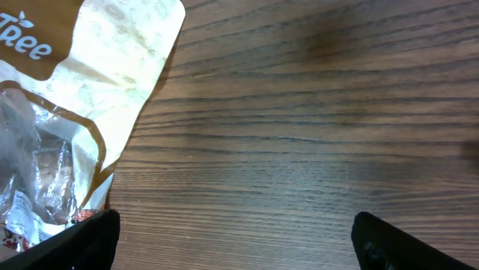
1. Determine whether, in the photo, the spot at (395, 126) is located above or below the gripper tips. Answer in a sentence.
The spot at (395, 126) appears above the gripper tips in the photo.
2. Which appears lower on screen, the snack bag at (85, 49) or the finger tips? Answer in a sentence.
In the image, the finger tips appear lower than the snack bag at (85, 49).
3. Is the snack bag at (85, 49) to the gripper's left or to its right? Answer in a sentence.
To bring the tool in line with the snack bag, nudge it left.
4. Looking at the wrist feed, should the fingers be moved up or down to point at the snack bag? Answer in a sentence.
As shown by the wrist cam, the gripper reaches the snack bag in aim by moving up.
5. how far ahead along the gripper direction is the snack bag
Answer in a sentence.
For the fingertips to be even with the snack bag, the arm must advance 2.6in.
